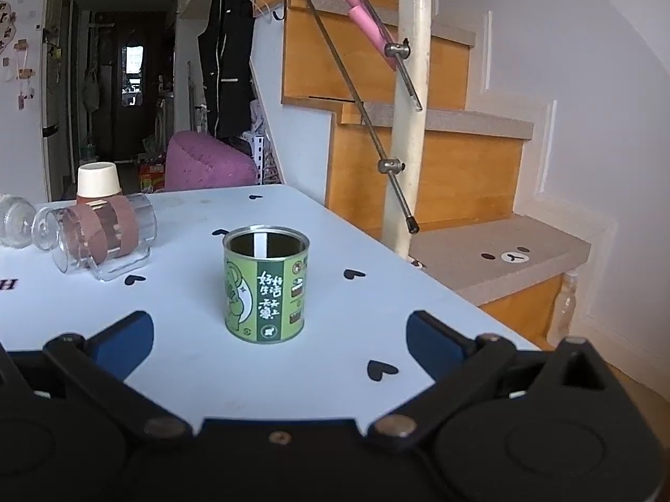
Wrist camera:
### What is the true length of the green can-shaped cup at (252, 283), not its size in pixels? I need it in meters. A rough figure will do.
Taking its longest dimension, the green can-shaped cup at (252, 283) measures about 0.11m.

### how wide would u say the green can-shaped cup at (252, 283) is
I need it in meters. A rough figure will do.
Edge to edge, the green can-shaped cup at (252, 283) spans 0.07m.

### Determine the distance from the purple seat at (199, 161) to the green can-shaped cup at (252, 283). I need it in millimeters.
The actual distance between the purple seat at (199, 161) and the green can-shaped cup at (252, 283) is close to 823mm.

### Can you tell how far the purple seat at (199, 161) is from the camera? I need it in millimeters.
The purple seat at (199, 161) is at a depth of 1078mm.

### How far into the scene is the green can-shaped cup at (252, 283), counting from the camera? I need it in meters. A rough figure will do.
The range from the camera to the green can-shaped cup at (252, 283) is 0.31m.

